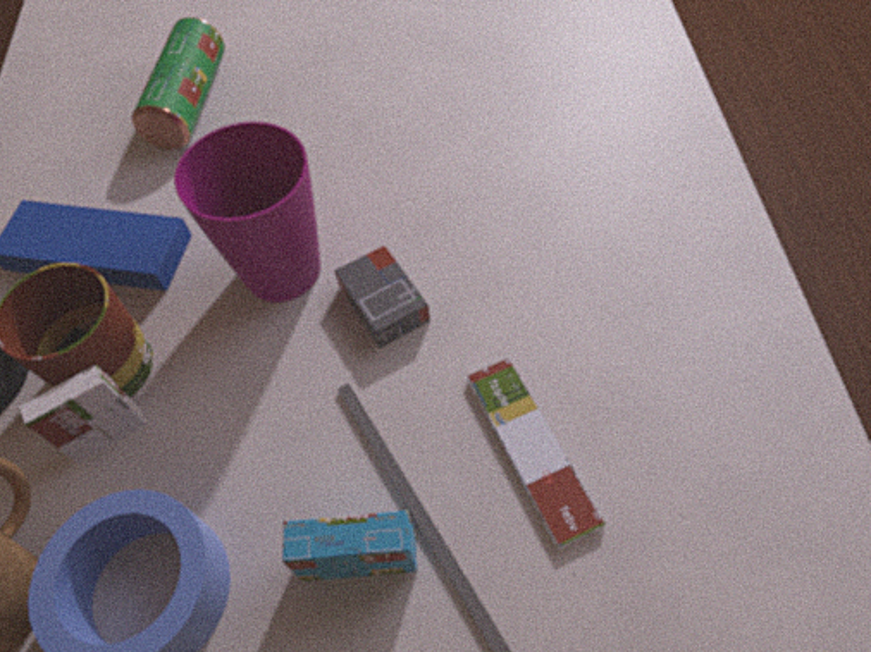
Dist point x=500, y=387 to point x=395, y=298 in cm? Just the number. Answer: 10.5
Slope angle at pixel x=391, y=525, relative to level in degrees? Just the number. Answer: 0
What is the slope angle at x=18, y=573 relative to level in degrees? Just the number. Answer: 85
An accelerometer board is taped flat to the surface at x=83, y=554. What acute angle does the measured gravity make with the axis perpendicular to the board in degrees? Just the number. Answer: 90
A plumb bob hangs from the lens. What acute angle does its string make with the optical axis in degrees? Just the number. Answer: 31
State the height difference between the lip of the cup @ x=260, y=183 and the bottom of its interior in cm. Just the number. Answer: 11.5
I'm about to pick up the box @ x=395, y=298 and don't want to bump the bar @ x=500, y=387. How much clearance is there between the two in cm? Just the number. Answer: 5.9
